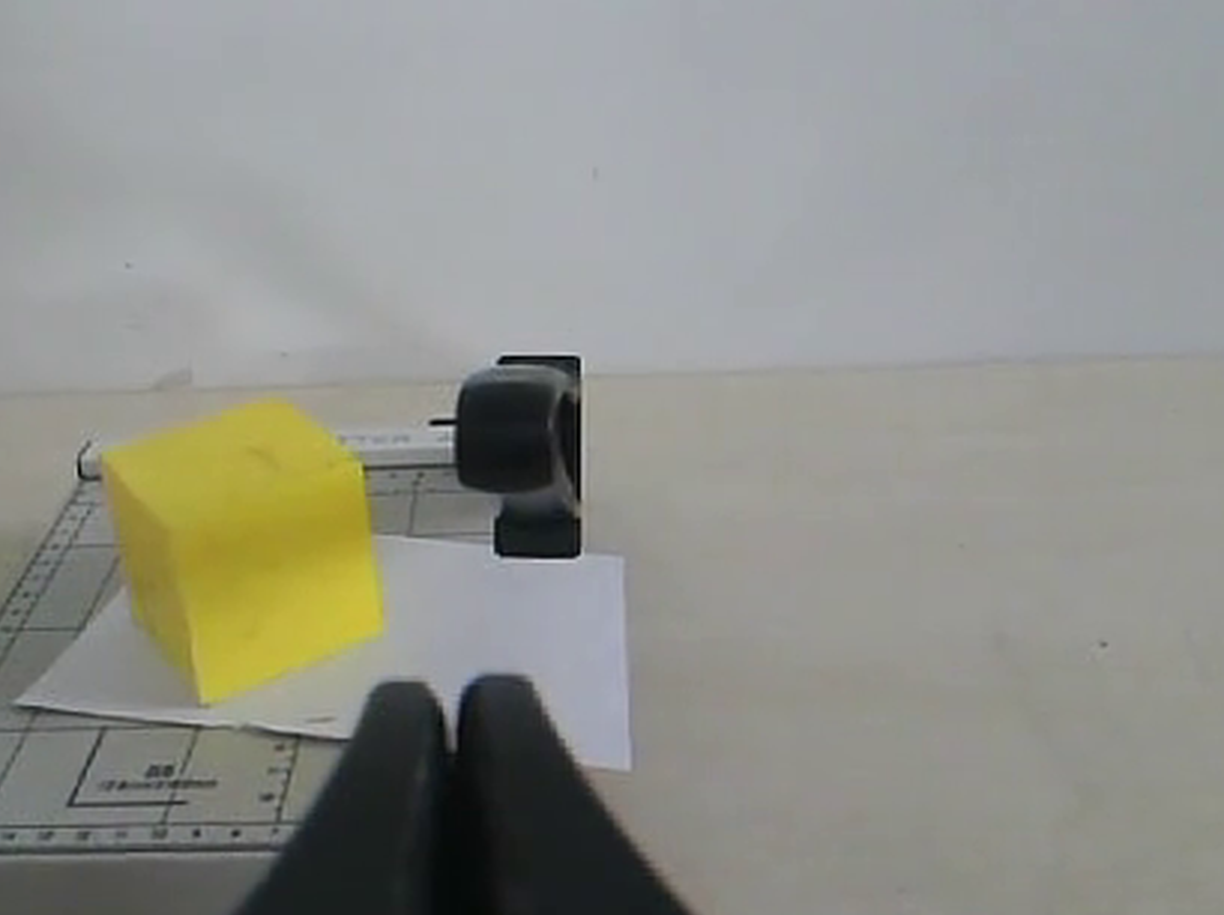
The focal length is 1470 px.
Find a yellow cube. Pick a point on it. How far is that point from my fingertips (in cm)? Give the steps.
Where the fingertips would meet: at (449, 780), depth ≈ 12.0 cm
Yellow cube: at (237, 509), depth ≈ 42.0 cm
Forward = object depth - fingertip depth = 42.0 - 12.0 = 30.0 cm
Right of the fingertips ≈ -6.2 cm
Down from the fingertips ≈ 0.2 cm
Total distance = √(forward² + right² + down²) = √(30.0² + (-6.2)² + 0.2²) = 30.6 cm
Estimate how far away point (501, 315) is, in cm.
71.0
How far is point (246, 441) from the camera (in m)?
0.456
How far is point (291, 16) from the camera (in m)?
0.654
